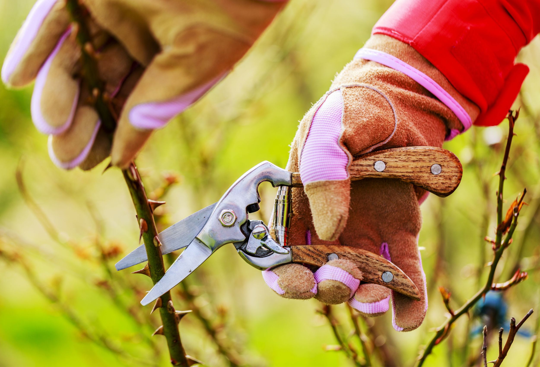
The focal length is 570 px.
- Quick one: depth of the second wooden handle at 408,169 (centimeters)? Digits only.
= 30.0
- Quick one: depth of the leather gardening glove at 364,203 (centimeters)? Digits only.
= 31.5
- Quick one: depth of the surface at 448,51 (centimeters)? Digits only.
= 31.5
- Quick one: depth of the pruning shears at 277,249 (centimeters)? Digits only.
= 30.6
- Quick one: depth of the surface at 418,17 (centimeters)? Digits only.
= 31.8
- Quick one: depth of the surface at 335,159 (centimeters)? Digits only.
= 27.7
